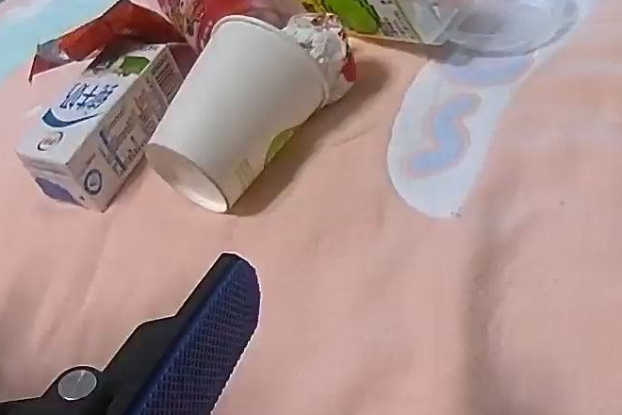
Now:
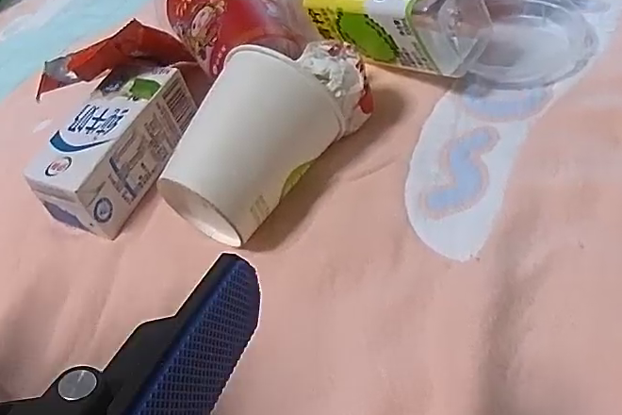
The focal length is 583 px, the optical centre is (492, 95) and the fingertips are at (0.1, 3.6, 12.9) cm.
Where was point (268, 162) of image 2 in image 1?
[254, 127]
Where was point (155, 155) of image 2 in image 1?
[144, 128]
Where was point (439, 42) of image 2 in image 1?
[421, 12]
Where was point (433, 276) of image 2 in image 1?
[416, 237]
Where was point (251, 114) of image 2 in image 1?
[236, 81]
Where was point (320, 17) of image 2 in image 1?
out of view
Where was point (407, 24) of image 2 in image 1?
out of view
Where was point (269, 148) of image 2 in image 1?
[254, 114]
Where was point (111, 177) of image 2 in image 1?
[101, 150]
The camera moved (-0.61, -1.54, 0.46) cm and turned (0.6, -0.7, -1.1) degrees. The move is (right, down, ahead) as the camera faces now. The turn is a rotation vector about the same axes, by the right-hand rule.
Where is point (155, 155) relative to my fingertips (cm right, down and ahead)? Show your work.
In image 1: (144, 128)
Lens distortion: too large to triangulate
Estimated depth ≈ 29.9 cm
Right of the camera ≈ -19.8 cm
Down from the camera ≈ 3.5 cm
From the fingertips = (right, down, depth) - fingertips = (-19.8, 3.5, 29.9) - (0.1, 3.6, 12.9) = (-19.9, -0.1, 17.0) cm
Would the fingertips close on that exact spot? no
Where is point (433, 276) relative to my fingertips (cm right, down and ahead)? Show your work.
In image 1: (416, 237)
Lens distortion: too large to triangulate
Estimated depth ≈ 24.6 cm
Right of the camera ≈ -2.6 cm
Down from the camera ≈ 7.9 cm
From the fingertips = (right, down, depth) - fingertips = (-2.6, 7.9, 24.6) - (0.1, 3.6, 12.9) = (-2.7, 4.3, 11.7) cm
Would the fingertips close on that exact spot? no
